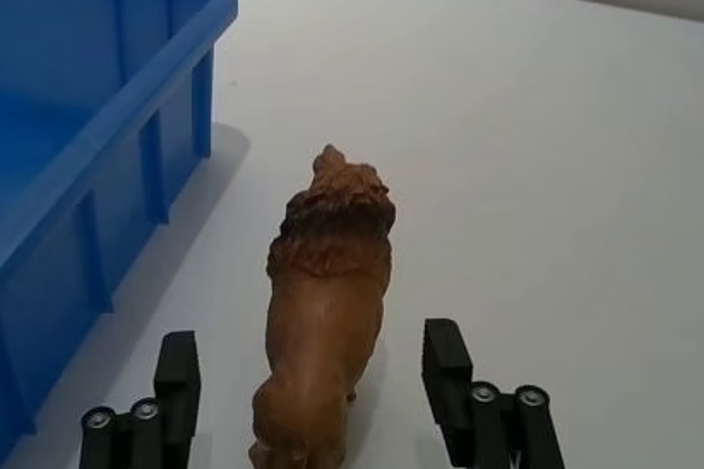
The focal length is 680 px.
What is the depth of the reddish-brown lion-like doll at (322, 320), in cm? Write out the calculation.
True size ≈ 2.9 cm
Opposite edges: (268, 313), (378, 329)
Apparent size = √((378 − 268)² + (329 − 313)²) = 111 px
Distance from the camera = focal length × true size ÷ apparent size = 680 × 2.9 ÷ 111 = 17.8 cm
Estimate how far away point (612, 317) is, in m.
0.25
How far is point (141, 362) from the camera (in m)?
0.21
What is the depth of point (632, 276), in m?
0.27
